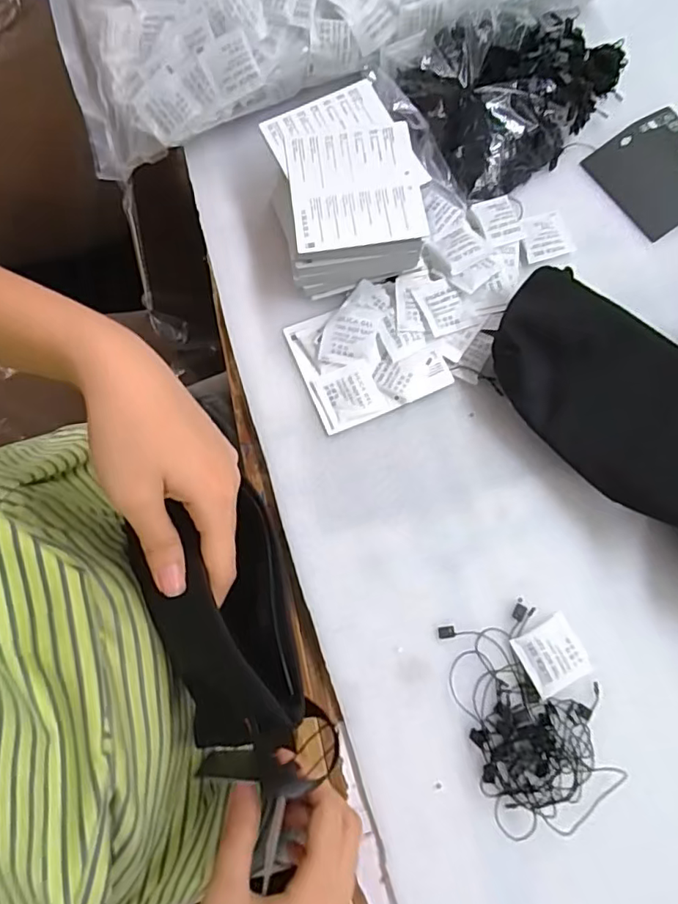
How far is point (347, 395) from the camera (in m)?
0.397
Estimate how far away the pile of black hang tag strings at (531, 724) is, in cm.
34.1
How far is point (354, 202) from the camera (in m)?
0.385
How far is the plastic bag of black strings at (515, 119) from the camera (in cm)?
43.3
